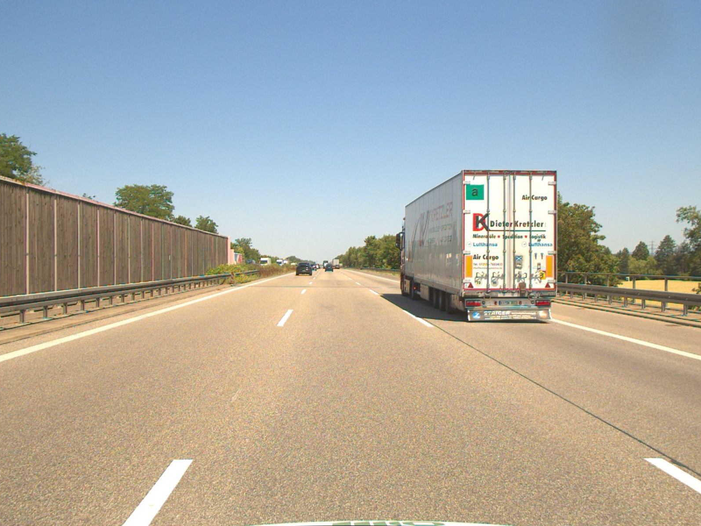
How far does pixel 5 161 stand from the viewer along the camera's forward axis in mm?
62770

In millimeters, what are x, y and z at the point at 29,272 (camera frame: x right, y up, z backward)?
(-8658, -238, -19078)

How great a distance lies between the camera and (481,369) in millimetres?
10443

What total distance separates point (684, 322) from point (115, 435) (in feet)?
53.7

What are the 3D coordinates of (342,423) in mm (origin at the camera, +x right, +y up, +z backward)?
(-73, -1484, -6882)

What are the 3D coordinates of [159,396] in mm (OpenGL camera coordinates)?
(-2226, -1478, -8245)

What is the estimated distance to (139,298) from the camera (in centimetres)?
2767

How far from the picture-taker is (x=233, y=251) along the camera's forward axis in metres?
62.0

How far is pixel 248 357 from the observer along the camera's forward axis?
11.6 meters

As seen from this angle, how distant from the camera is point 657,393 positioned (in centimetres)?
863

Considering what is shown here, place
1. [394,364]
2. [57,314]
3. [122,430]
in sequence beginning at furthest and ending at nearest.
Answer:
[57,314]
[394,364]
[122,430]

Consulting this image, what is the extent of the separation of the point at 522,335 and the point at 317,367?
6.55 meters

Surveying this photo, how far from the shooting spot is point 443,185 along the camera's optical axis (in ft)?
73.7

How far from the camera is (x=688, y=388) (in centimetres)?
907

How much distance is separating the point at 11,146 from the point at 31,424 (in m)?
68.5

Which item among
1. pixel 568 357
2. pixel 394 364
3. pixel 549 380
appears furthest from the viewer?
pixel 568 357

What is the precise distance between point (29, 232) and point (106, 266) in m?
6.81

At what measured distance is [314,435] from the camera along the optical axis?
253 inches

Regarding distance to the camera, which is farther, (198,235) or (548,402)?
(198,235)

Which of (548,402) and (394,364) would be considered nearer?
(548,402)

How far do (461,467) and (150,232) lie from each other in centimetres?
2893

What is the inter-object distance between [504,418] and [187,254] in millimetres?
35855

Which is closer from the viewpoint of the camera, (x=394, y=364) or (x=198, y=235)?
(x=394, y=364)
